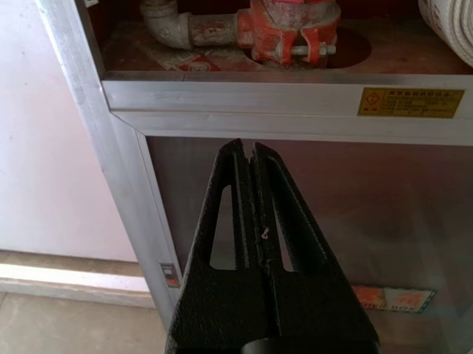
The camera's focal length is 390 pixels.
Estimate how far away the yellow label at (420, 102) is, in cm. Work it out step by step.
True size ≈ 9.0 cm
Edge pixels: (361, 101), (459, 104)
Size in pixels = √((459 − 361)² + (104 − 101)²) = 98 px
Depth = focal length × true size / size in pixels = 390 × 9.0 / 98 = 35.8 cm
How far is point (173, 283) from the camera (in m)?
0.70
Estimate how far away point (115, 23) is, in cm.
47.9
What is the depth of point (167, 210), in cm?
54.2
